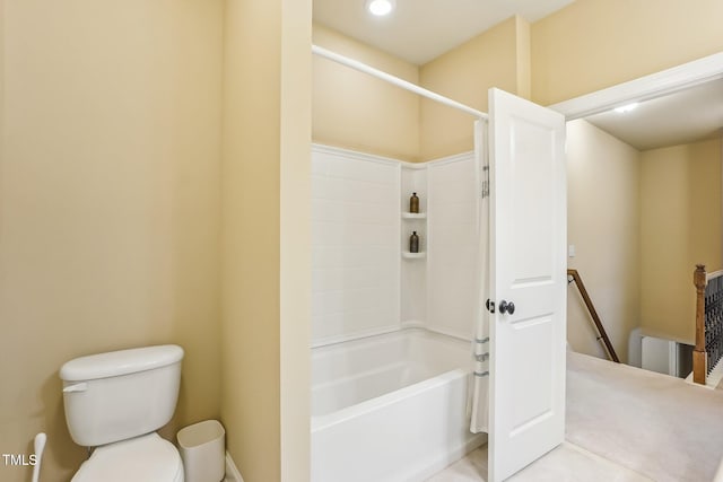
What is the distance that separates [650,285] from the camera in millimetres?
4910

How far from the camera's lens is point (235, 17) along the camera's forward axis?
173cm

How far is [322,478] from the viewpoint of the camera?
1.42m

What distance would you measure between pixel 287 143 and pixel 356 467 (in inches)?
57.3

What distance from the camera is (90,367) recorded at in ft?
4.58

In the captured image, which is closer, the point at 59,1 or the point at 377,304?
the point at 59,1

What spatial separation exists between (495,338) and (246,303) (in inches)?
50.0

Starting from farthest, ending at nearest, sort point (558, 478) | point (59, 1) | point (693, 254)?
1. point (693, 254)
2. point (558, 478)
3. point (59, 1)

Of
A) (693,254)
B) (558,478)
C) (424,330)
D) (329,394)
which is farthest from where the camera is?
(693,254)

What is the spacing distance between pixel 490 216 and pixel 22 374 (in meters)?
2.29

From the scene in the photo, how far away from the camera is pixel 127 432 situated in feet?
4.80

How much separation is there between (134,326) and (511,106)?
229 cm

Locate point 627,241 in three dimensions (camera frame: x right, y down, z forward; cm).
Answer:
(378, 0, 471)

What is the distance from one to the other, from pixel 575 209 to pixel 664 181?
2.41 m

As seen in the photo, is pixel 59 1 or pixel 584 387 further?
pixel 584 387

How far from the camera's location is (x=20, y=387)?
4.67 ft

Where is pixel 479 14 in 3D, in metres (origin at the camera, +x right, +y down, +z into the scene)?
(0.81, -1.55, 2.27)

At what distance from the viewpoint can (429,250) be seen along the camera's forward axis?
274cm

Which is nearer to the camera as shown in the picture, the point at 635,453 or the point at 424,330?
the point at 635,453

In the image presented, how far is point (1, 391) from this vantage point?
4.57 ft

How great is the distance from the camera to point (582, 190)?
3.78 m

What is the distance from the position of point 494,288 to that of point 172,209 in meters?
1.76

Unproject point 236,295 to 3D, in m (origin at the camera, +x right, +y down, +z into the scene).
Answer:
(-0.63, 0.27, 1.66)
